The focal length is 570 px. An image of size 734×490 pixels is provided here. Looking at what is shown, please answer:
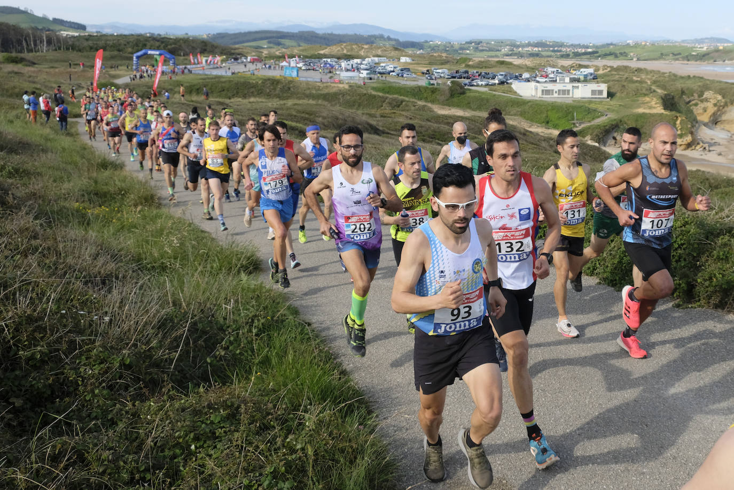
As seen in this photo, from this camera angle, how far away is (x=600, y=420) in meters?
4.64

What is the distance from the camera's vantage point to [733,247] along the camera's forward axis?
6957mm

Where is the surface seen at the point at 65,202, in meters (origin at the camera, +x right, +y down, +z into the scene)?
(-5.70, -0.80, 10.71)

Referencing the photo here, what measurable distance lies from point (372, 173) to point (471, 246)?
9.04ft

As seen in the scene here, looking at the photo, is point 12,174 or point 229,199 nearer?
point 12,174

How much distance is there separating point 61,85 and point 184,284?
64056 mm

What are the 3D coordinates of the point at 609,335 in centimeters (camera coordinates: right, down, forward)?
(269, 100, 627)

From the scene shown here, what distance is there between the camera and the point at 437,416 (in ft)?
13.0

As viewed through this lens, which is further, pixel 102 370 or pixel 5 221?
pixel 5 221

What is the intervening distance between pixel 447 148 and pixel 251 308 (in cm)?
438

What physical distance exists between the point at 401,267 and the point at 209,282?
4.08 m

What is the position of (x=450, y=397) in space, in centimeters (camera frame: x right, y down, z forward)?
(76, 139, 515)

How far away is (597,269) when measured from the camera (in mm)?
8211

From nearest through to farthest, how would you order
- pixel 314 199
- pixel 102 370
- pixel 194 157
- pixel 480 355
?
pixel 480 355 → pixel 102 370 → pixel 314 199 → pixel 194 157

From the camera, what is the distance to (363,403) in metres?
5.05

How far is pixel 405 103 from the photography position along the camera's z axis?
74250 mm

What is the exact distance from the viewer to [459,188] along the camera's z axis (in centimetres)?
355

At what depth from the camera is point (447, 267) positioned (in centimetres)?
365

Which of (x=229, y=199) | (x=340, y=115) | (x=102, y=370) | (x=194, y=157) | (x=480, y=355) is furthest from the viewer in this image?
(x=340, y=115)

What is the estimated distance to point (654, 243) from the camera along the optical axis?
5.61m

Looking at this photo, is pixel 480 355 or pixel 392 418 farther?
pixel 392 418

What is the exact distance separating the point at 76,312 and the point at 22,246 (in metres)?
1.87

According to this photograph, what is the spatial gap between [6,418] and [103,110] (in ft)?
78.6
